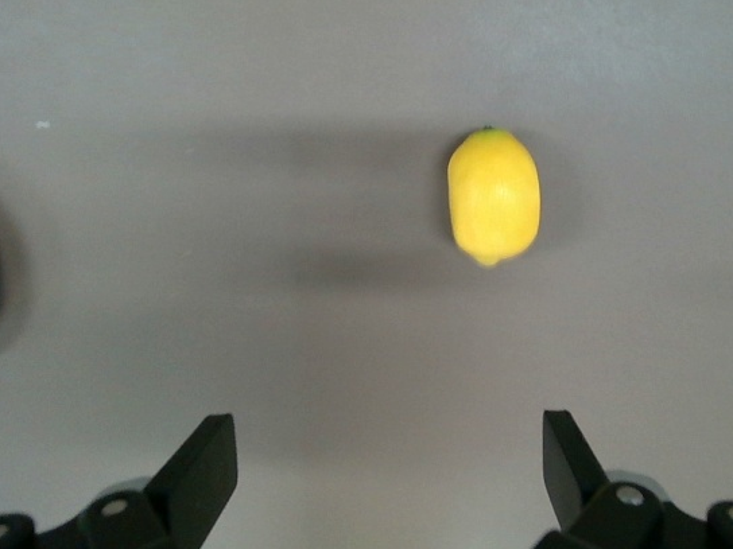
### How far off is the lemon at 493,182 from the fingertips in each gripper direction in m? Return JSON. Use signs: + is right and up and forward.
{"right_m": 0.054, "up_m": 0.071, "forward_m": 0.159}

